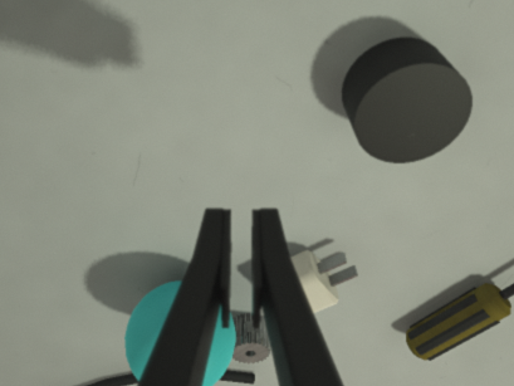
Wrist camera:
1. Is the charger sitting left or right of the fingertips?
right
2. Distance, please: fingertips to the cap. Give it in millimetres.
78mm
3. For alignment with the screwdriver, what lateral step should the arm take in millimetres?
131mm right
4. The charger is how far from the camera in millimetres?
229mm
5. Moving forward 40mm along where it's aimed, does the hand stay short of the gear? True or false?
true
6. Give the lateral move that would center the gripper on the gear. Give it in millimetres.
5mm right
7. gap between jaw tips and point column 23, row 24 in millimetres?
110mm
